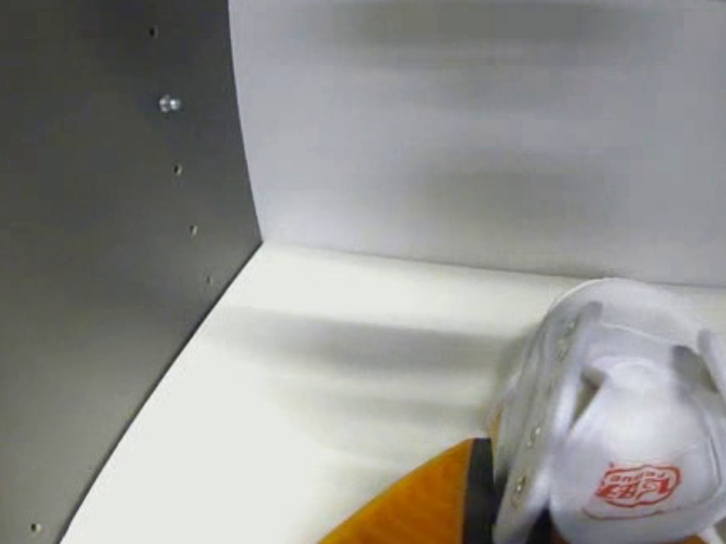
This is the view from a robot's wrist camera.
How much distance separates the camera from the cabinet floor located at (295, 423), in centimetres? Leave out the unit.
20.2
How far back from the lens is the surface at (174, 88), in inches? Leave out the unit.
7.7
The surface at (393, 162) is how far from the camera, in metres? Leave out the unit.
0.234
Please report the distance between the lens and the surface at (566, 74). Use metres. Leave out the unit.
0.184
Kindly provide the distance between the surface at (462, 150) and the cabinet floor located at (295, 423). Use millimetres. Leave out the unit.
141
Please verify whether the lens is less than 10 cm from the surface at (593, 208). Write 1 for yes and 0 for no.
0
